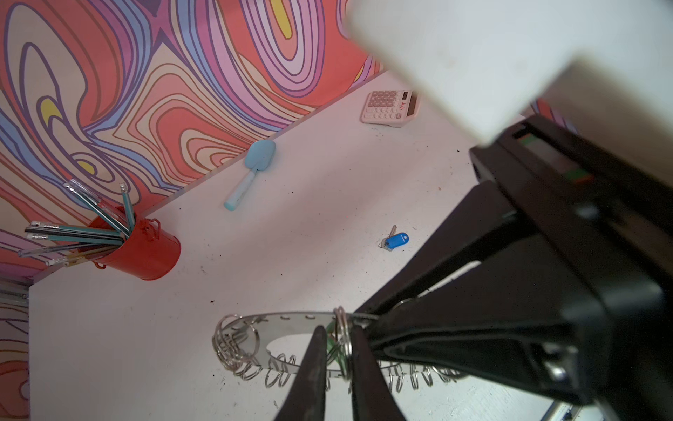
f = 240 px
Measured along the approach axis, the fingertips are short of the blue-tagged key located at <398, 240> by 31.6 centimeters.
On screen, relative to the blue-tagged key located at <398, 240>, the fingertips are lower.
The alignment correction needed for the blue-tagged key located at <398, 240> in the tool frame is 12.0 centimeters to the right and 16.9 centimeters down.
